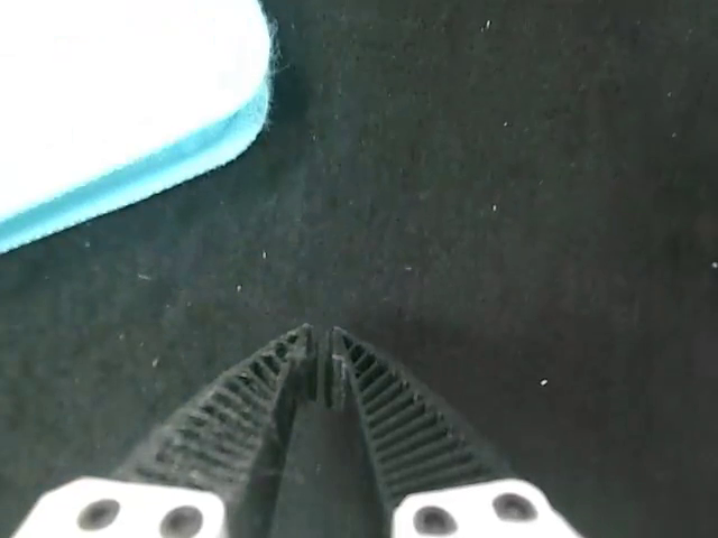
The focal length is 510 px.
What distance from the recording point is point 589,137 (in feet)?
0.493

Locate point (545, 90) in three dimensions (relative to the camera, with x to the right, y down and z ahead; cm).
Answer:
(5.7, -5.2, 15.2)

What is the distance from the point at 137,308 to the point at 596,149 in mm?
140

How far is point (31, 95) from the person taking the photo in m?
0.152

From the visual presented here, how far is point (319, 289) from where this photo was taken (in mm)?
143

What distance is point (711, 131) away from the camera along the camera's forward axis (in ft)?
0.488

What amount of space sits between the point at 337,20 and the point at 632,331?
0.126 m

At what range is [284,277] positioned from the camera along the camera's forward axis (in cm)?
14.4

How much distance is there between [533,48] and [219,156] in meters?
0.099

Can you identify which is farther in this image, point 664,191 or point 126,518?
point 664,191

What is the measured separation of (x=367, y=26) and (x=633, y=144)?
87mm

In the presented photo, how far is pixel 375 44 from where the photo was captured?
0.513ft

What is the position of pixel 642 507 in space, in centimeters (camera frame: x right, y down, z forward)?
(7.7, 6.5, 13.6)

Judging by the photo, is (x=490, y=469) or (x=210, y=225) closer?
(x=490, y=469)

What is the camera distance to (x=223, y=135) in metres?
0.153

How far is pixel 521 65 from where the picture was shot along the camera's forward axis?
154mm

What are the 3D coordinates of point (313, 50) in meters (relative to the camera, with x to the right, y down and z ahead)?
(-0.012, -0.066, 0.157)

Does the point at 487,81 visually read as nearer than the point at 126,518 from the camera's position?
No

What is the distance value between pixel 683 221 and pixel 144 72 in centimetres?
16.4

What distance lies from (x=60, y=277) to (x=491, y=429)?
12.6cm

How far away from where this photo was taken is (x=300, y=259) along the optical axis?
144 millimetres
